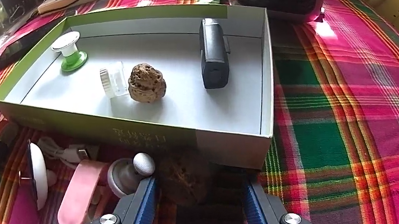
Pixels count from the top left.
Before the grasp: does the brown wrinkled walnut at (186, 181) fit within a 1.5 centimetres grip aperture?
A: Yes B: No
B
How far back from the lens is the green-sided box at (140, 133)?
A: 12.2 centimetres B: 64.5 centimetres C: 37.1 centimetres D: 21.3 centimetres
A
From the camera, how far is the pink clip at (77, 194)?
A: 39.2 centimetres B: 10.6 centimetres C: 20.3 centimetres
B
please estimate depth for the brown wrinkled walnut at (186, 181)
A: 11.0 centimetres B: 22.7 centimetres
A
